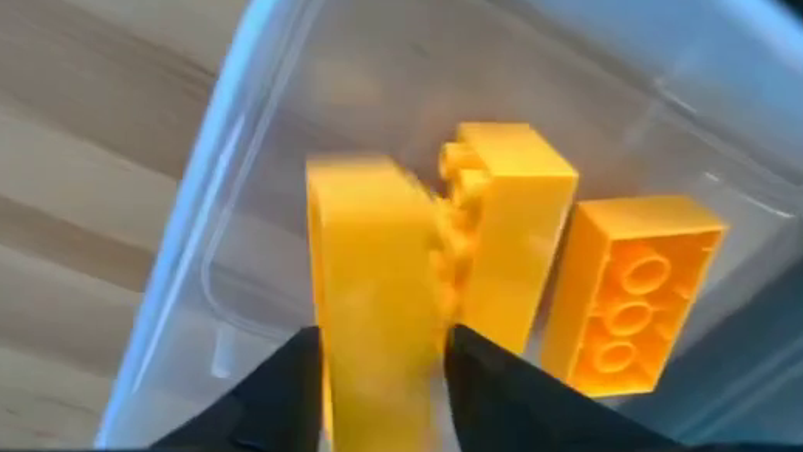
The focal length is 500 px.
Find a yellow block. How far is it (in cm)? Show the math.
Location: (387, 359)
Opposite edges: (321, 328), (439, 319)
Span in pixels = sqrt((439 - 321)^2 + (328 - 319)^2) = 118 px
True span: about 2.4 cm
Depth = focal length * true span / span in pixels = 500 * 2.4 / 118 = 10.2 cm
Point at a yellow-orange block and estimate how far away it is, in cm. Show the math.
Location: (642, 243)
Opposite edges: (562, 264), (686, 316)
Span in pixels = sqrt((686 - 562)^2 + (316 - 264)^2) = 134 px
True span: about 3.9 cm
Depth = focal length * true span / span in pixels = 500 * 3.9 / 134 = 14.6 cm
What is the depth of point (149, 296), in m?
0.165
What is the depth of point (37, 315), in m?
0.167
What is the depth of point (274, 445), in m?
0.064
